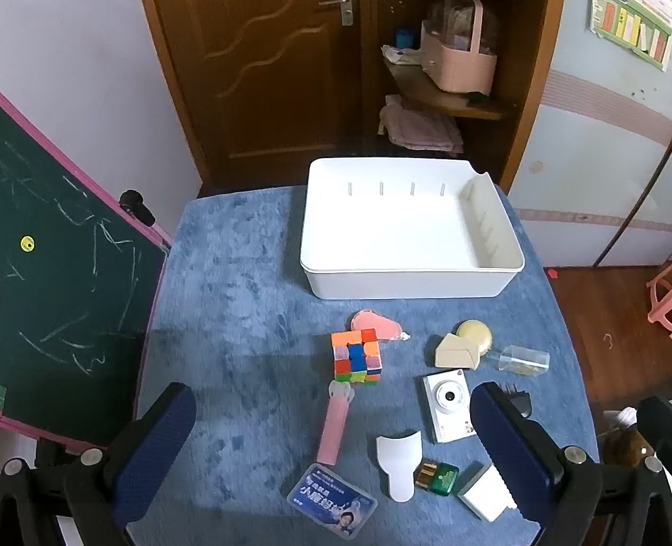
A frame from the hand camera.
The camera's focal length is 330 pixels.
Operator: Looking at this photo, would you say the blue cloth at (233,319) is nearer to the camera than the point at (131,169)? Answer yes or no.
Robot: yes
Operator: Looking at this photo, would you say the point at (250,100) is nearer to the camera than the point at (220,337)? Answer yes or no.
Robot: no
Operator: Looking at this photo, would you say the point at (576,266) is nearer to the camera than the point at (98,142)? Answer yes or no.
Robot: no
